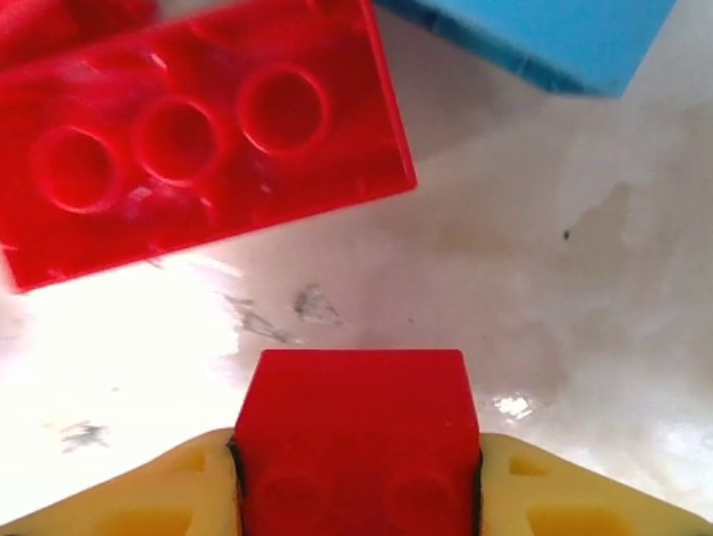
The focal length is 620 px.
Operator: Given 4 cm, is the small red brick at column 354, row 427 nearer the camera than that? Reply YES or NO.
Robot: NO.
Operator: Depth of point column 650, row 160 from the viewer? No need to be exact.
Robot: 11 cm.
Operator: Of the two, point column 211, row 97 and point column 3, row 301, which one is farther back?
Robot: Point column 3, row 301.
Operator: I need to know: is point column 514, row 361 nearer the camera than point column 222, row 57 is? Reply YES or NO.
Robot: NO.
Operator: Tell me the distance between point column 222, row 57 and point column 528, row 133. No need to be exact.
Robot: 5 cm.
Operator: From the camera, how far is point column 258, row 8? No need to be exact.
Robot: 8 cm.
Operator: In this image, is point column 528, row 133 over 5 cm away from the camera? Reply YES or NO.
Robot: YES.
